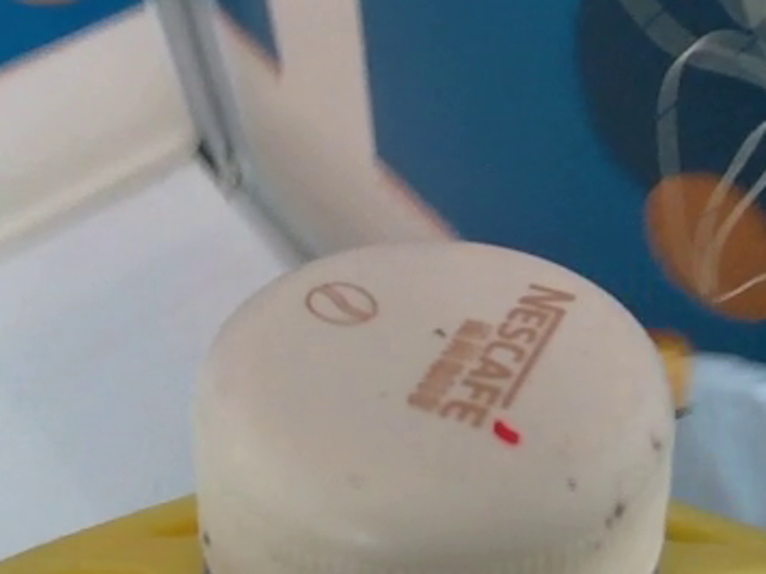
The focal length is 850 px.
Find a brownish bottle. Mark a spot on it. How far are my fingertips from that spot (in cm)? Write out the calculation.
Where the fingertips would meet: pixel (432, 527), depth ≈ 9.4 cm
Brownish bottle: pixel (430, 443), depth ≈ 5.7 cm
Ahead = object depth - fingertip depth = 5.7 - 9.4 = -3.7 cm
Right of the fingertips ≈ -0.1 cm
Down from the fingertips ≈ -1.9 cm
Distance = √(ahead² + right² + down²) = √((-3.7)² + (-0.1)² + (-1.9)²) = 4.2 cm
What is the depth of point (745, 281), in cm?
29.3
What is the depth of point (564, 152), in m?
0.35
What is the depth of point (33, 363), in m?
0.59
